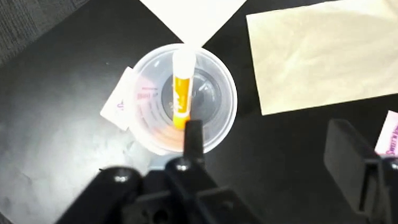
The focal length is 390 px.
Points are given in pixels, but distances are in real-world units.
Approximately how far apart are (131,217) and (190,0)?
0.34 meters

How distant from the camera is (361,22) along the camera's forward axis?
40.3cm

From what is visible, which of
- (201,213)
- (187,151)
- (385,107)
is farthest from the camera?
(385,107)

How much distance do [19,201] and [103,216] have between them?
0.39 metres

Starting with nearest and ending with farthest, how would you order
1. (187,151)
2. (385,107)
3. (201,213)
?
(201,213)
(187,151)
(385,107)

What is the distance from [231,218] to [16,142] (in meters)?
0.41

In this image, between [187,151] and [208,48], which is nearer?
[187,151]

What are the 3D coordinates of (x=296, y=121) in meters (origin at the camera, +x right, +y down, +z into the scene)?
(0.104, 0.010, 0.415)

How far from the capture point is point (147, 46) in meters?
0.42

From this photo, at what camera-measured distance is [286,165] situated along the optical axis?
0.42 meters

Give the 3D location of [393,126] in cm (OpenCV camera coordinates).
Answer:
(20.3, 1.5, 40.9)

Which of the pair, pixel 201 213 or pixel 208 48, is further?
pixel 208 48

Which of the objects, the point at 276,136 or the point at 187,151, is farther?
the point at 276,136

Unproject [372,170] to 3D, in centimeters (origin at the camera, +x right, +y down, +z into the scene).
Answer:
(5.8, 1.9, 13.0)

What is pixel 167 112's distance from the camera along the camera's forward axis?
39.9cm

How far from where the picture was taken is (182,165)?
12.4 centimetres

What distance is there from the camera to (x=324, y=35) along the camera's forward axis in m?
0.41

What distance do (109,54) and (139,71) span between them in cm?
12.5

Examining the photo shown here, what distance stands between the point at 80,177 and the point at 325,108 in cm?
27.8

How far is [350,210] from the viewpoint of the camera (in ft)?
1.37

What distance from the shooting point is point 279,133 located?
1.366 feet

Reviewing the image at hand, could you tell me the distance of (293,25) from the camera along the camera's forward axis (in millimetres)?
407

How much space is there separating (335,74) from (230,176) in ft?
0.51
